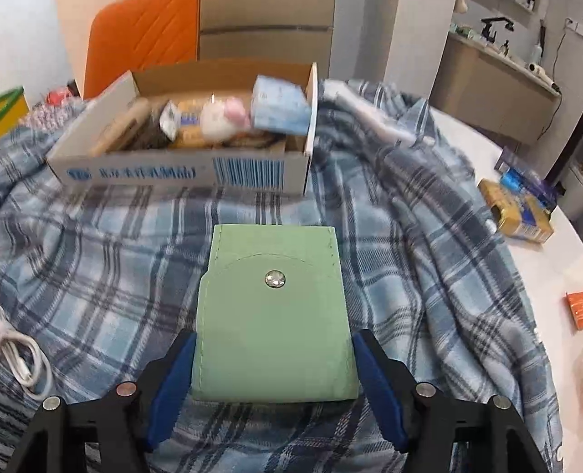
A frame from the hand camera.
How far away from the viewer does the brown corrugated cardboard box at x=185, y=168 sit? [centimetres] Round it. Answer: 19 cm
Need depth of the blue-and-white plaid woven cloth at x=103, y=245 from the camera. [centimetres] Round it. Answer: 16 cm
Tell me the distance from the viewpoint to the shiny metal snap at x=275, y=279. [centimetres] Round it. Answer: 13 cm
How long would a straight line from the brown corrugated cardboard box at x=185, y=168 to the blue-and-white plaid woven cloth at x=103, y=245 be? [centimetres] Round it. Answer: 8 cm
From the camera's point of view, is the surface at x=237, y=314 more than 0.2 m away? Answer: no
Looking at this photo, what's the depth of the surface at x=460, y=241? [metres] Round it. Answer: 0.16 m
